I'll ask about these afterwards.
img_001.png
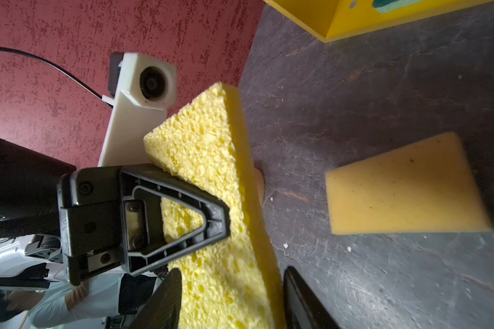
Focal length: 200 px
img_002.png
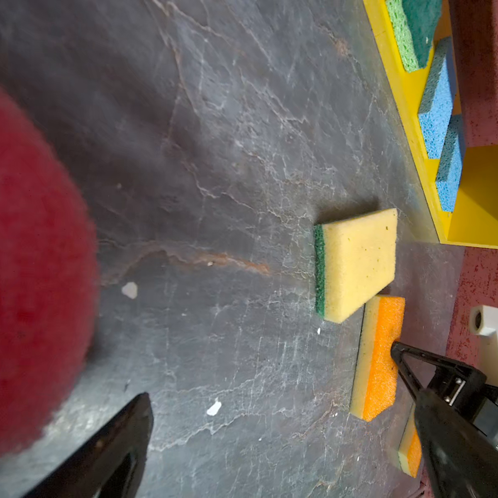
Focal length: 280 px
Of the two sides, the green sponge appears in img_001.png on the right.
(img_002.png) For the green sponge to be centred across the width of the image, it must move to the left.
